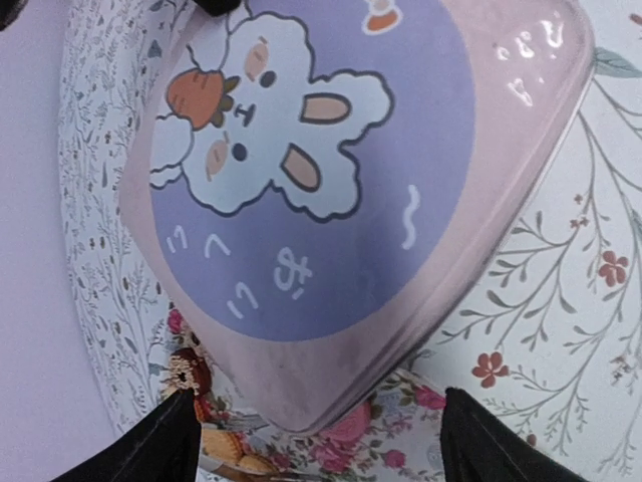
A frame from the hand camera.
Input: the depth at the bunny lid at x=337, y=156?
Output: about 0.108 m
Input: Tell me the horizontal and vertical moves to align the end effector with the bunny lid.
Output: right by 0.006 m, up by 0.064 m
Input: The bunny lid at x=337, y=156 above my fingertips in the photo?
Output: yes
